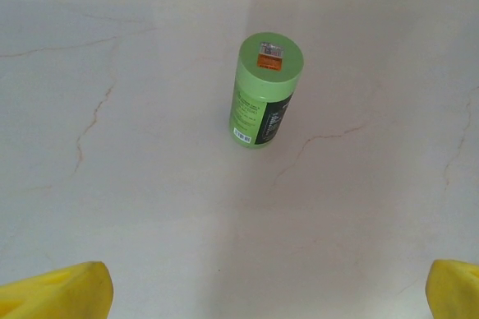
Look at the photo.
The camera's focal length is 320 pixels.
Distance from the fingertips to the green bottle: 16.4cm.
